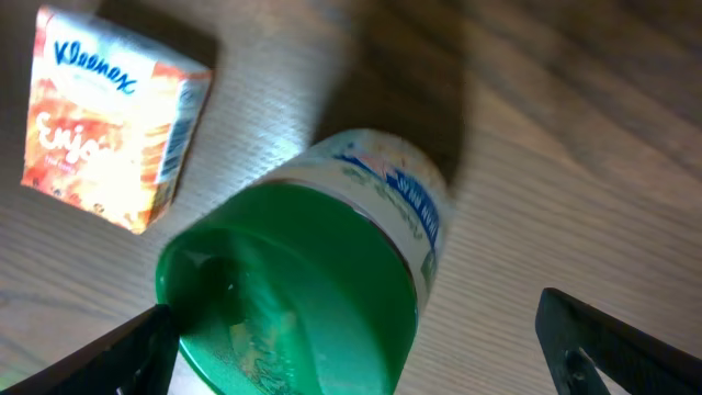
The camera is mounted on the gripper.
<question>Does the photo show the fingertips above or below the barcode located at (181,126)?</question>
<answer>Below.</answer>
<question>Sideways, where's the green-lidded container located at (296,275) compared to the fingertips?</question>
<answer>0.011 m to the left.</answer>
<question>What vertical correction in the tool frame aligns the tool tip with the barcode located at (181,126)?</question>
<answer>0.038 m up.</answer>
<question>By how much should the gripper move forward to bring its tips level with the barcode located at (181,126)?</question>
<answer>About 0.067 m.</answer>
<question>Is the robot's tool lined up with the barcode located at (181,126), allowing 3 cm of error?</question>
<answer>No.</answer>
